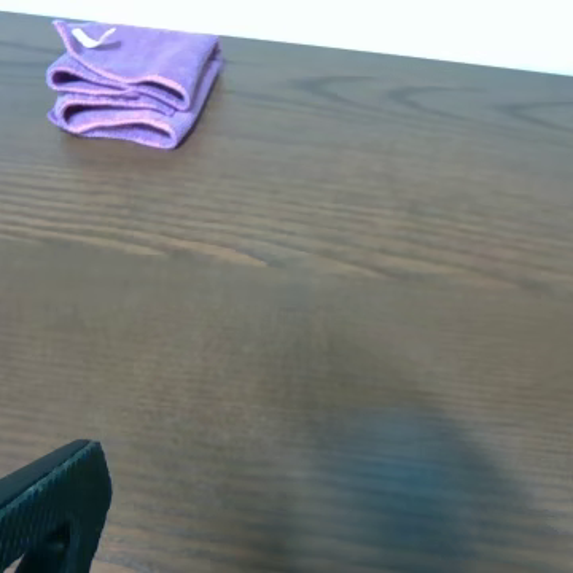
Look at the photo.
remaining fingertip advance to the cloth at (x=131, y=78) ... 34 cm
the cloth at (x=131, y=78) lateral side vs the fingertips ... left
